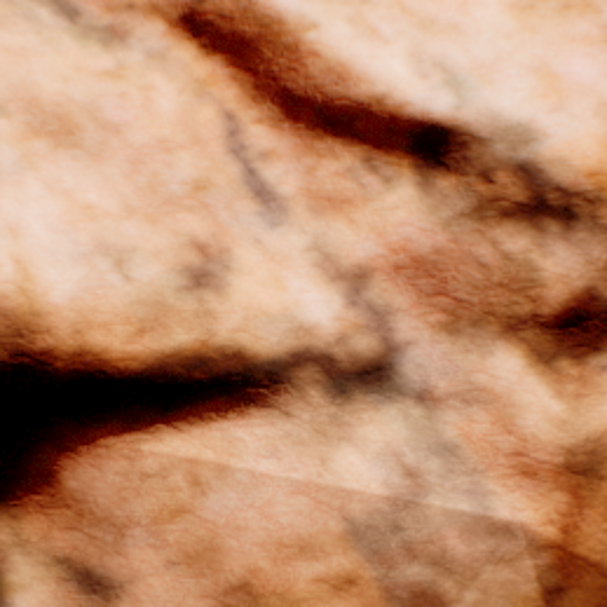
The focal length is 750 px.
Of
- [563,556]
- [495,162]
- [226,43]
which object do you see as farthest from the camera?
[226,43]

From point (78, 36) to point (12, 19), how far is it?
0.35 meters

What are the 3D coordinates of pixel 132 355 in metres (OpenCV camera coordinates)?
(-0.68, 0.22, 2.95)

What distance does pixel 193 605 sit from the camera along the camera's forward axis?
2.74 meters

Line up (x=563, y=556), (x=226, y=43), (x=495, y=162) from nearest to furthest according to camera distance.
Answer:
(x=563, y=556)
(x=495, y=162)
(x=226, y=43)

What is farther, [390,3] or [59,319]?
[390,3]

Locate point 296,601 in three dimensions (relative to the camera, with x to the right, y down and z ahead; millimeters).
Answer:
(-27, 1158, 2743)

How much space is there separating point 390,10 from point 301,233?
131 cm

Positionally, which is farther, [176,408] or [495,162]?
[495,162]

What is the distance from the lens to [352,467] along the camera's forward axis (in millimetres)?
2765

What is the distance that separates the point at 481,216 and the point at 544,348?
666 millimetres

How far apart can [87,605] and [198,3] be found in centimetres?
307

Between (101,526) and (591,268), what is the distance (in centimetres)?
223

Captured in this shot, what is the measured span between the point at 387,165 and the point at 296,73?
71 cm

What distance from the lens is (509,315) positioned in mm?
3171

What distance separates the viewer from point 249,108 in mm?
3856

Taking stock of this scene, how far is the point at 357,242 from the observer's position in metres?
3.42

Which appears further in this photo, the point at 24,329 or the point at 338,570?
the point at 24,329

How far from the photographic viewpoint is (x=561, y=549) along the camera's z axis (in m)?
2.67

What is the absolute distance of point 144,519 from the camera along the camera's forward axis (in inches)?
107

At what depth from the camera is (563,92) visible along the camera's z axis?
3.72 m

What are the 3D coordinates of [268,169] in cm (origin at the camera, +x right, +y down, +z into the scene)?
(-17, -57, 366)

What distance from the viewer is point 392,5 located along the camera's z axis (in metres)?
4.09
